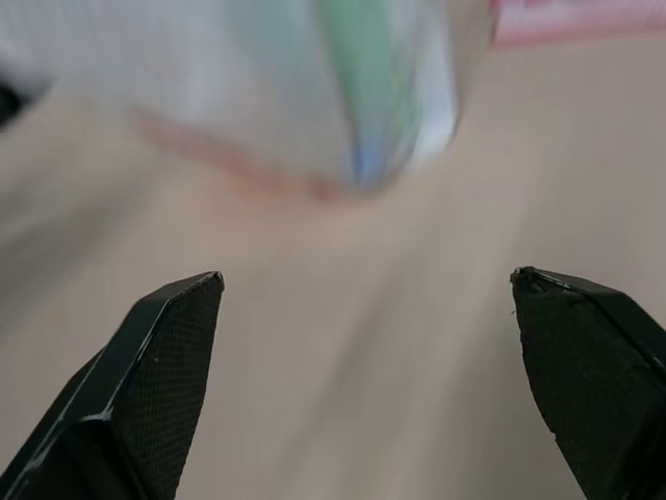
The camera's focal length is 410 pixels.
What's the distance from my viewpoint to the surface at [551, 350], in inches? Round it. 3
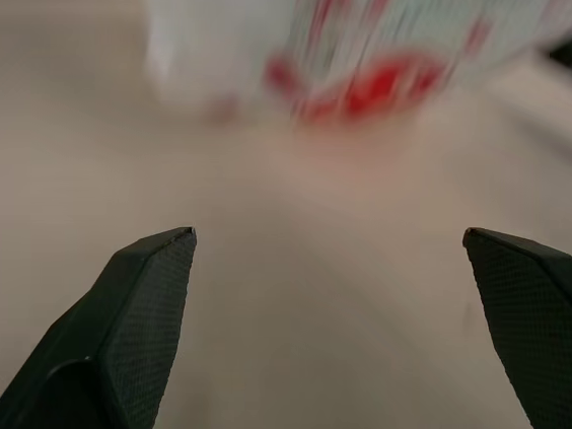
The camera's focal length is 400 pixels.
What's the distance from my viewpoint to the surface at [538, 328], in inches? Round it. 3
